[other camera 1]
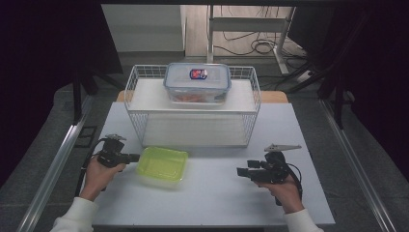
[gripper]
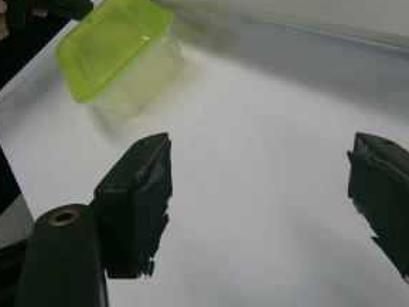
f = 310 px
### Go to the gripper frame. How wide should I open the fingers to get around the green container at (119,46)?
It's about 4.5 in across.

